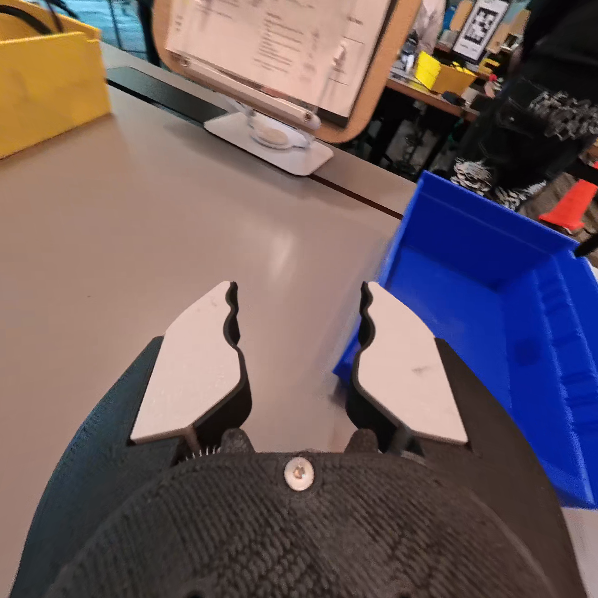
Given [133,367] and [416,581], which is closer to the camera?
[416,581]

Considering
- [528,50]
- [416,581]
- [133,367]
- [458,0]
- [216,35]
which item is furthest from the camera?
[458,0]

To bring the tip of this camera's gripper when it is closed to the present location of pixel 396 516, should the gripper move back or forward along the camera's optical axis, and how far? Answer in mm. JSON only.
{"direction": "back", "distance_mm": 100}

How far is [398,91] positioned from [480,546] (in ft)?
5.834

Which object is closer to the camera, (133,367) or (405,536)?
(405,536)

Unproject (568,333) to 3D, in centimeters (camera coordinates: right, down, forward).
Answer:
(27.5, 3.5, 25.6)

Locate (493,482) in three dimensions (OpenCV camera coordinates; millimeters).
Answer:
(40, 38, 52)

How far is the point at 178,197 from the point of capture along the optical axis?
1.125 feet

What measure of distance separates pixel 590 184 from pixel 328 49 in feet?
10.858

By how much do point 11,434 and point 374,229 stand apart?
0.449 m

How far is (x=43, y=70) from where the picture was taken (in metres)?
0.309

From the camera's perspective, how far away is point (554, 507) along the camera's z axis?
4.9 centimetres

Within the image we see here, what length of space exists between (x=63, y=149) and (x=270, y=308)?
1.212ft

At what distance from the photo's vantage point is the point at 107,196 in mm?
314

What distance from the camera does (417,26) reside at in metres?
1.299

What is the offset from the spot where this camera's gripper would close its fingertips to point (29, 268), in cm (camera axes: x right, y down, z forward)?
(-25.3, -2.1, 9.1)

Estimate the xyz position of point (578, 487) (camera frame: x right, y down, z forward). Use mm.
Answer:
(193, 130, 173)

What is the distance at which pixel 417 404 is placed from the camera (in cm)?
6.7

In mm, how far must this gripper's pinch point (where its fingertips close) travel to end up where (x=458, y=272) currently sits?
355

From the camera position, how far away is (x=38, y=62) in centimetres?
30.2

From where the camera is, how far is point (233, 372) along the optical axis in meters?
0.076

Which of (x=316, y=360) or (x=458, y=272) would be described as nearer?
(x=316, y=360)

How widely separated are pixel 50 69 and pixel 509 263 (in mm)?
661

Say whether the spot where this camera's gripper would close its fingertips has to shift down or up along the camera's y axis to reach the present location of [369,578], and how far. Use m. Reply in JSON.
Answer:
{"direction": "down", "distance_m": 0.051}

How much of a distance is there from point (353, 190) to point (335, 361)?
1.151ft

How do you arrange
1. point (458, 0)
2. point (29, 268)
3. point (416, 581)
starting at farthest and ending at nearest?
point (458, 0) > point (29, 268) > point (416, 581)

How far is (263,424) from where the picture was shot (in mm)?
205
